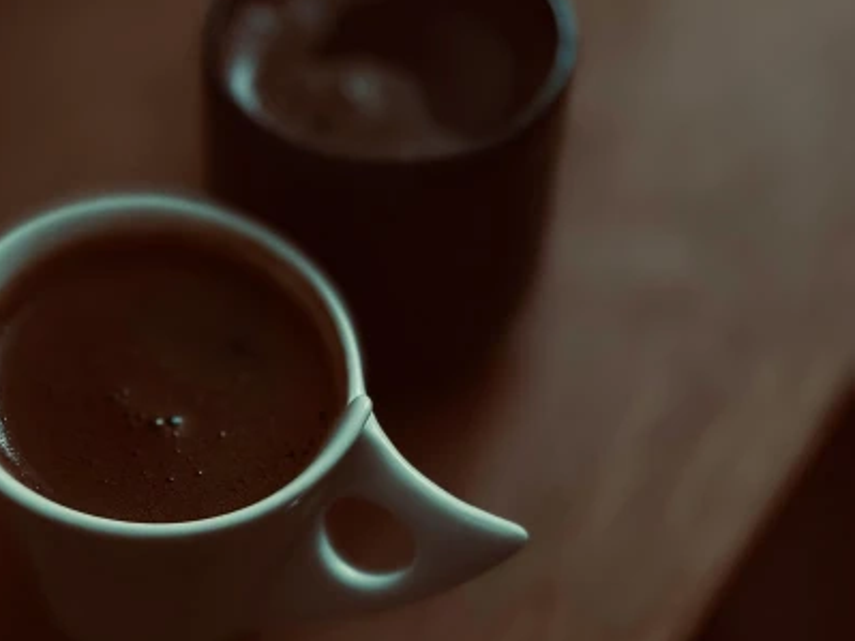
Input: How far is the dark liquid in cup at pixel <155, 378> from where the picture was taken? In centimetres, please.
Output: 51.3 centimetres
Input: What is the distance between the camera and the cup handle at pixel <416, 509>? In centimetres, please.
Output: 48.2 centimetres
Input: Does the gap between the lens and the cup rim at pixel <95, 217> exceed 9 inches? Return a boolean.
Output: true
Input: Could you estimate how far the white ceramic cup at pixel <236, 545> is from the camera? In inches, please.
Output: 18.9 inches
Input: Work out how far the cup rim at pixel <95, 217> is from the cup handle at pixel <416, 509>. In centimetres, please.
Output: 9.0 centimetres
